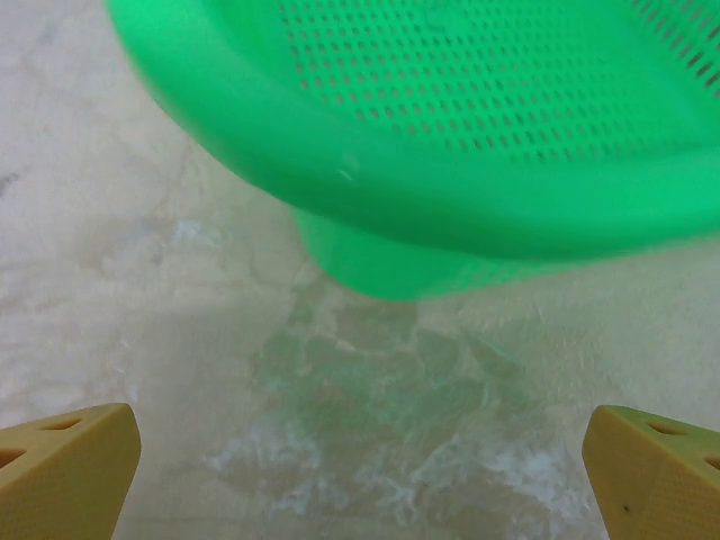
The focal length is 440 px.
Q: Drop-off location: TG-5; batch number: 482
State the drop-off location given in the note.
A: The drop-off location is TG-5.
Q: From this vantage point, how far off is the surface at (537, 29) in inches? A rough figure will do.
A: 10 inches.
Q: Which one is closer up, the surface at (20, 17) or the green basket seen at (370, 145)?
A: The green basket seen at (370, 145).
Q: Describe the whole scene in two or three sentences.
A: A green plastic basket with a thick rounded rim and many small holes fills the upper part of the view, slightly blurred. Beneath it is a grey-beige surface with whitish, vein-like markings and a faint green tint below the basket. Two tan gripper fingers poke in from the bottom left and bottom right corners.
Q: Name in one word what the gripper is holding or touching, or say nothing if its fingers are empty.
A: Nothing
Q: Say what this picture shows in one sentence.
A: A bright green plastic basket with a perforated surface is seen close up above a mottled, pale stone-like surface, with two yellowish gripper fingers at the lower corners.
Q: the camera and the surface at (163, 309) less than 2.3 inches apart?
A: No.
